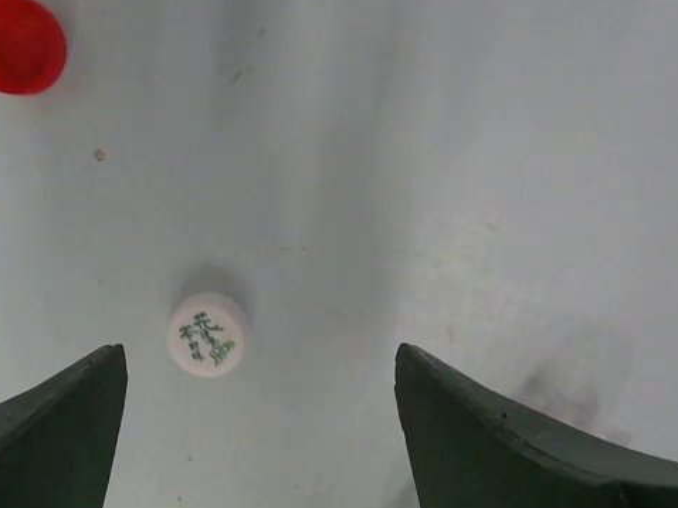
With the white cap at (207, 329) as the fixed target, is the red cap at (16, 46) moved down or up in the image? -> down
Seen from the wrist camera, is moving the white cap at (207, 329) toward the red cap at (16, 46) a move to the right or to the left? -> left
